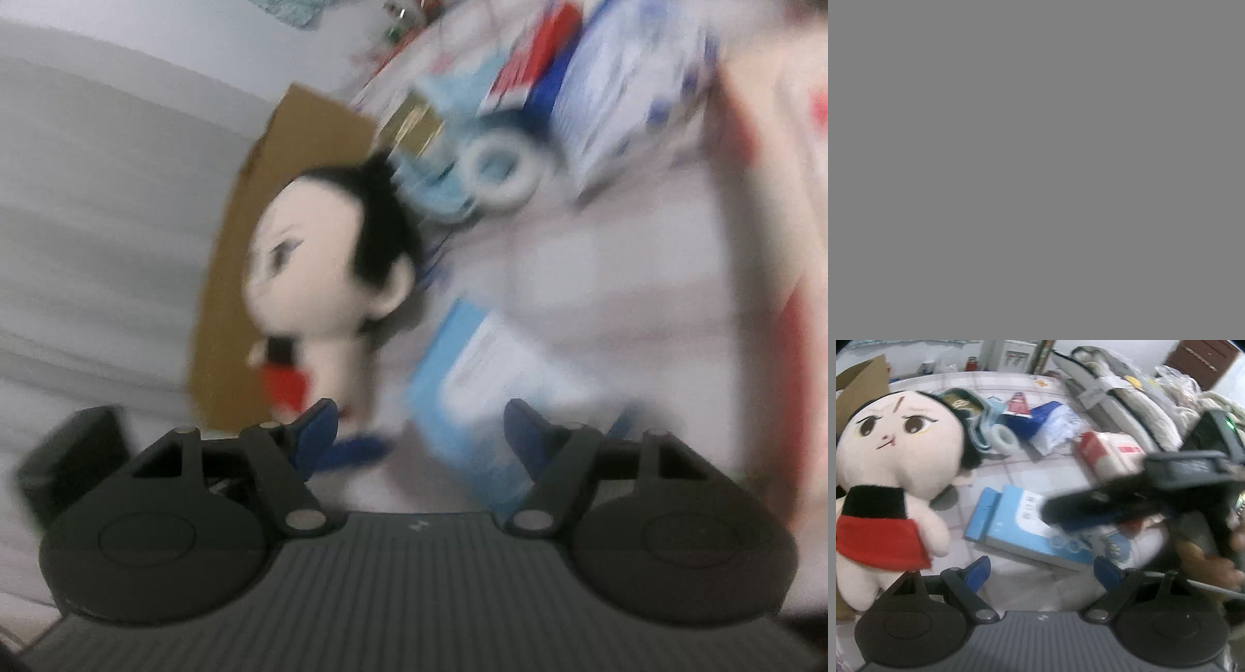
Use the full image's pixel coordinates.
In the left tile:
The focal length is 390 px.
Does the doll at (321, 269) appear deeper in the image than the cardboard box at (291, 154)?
No.
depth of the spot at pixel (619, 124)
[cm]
14.3cm.
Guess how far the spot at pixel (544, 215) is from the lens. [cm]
21.7cm.
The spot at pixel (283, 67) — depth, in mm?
1311mm.
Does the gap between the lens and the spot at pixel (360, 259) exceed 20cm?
Yes.
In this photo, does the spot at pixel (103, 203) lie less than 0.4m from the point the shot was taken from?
No.
